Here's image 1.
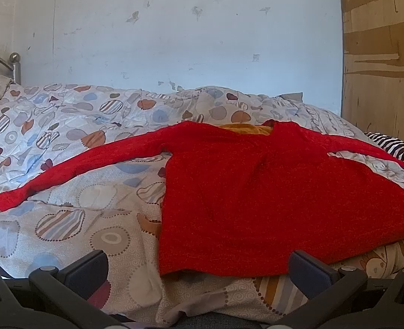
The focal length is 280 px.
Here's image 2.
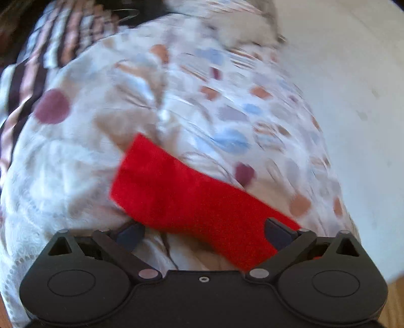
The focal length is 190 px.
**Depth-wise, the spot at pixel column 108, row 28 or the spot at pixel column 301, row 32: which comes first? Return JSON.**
{"answer": "spot at pixel column 108, row 28"}

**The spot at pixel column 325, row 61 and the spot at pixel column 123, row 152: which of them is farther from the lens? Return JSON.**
{"answer": "spot at pixel column 325, row 61"}

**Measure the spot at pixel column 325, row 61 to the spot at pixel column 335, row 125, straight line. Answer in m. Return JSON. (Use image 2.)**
{"answer_m": 0.564}

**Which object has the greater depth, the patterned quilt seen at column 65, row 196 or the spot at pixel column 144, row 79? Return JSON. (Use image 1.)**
{"answer": "spot at pixel column 144, row 79"}

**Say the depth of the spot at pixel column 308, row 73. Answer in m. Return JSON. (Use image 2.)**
{"answer_m": 1.214}

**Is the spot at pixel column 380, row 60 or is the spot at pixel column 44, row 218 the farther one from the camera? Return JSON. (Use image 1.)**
{"answer": "spot at pixel column 380, row 60"}

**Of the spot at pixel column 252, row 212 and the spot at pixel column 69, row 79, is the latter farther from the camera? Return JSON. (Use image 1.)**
{"answer": true}

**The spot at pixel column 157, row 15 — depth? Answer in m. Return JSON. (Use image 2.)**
{"answer_m": 0.382}

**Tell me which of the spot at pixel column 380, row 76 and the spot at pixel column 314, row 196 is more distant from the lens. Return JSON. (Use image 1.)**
{"answer": "spot at pixel column 380, row 76"}

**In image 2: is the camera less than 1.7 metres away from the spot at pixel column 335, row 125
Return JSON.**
{"answer": true}

